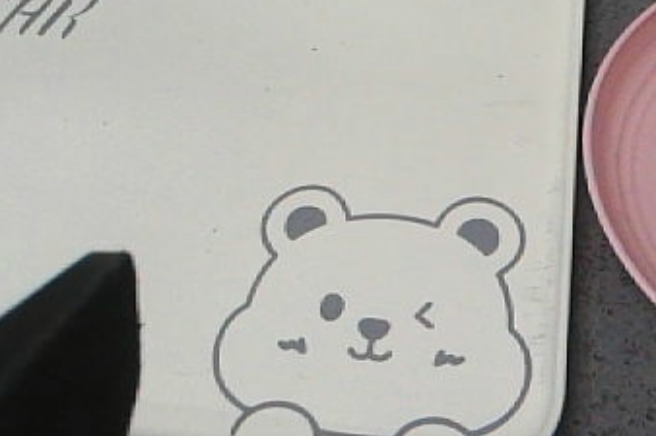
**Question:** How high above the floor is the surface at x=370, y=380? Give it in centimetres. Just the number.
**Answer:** 0.0

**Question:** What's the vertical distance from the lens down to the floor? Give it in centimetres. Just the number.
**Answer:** 34.0

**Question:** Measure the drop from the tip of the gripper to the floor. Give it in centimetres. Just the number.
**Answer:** 22.6

